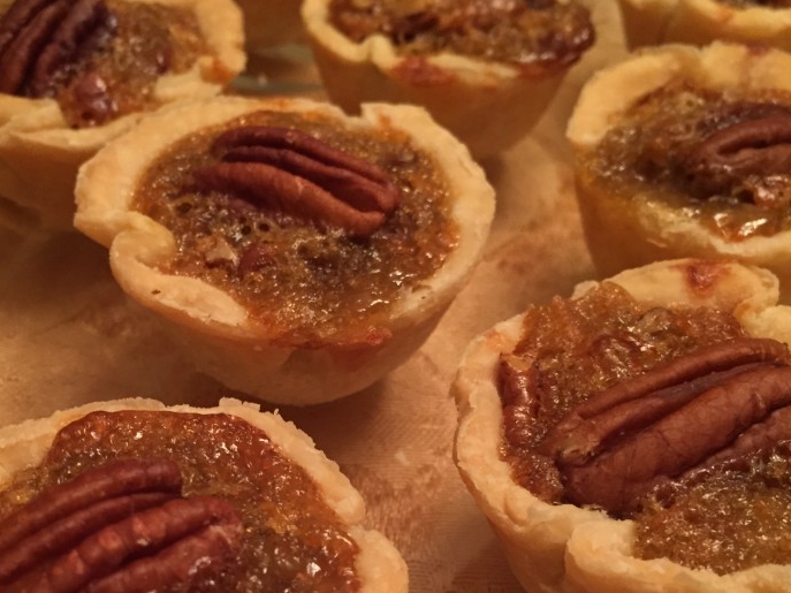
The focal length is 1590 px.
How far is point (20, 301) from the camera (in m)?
0.219
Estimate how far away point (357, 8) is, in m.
0.233
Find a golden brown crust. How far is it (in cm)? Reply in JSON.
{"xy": [220, 313], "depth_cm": 18.8}
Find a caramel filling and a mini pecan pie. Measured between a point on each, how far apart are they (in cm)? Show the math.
Caramel filling: at (301, 246), depth ≈ 19.2 cm
Mini pecan pie: at (288, 235), depth ≈ 19.3 cm
Difference across the image ≈ 0.2 cm
Depth difference = 19.3 - 19.2 = 0.1 cm
Straight-line distance = sqrt(difference across the image^2 + depth difference^2) = sqrt(0.2^2 + 0.1^2) = 0.2 cm
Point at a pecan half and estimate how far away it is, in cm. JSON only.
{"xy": [96, 559], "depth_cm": 15.6}
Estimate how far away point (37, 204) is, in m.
0.221
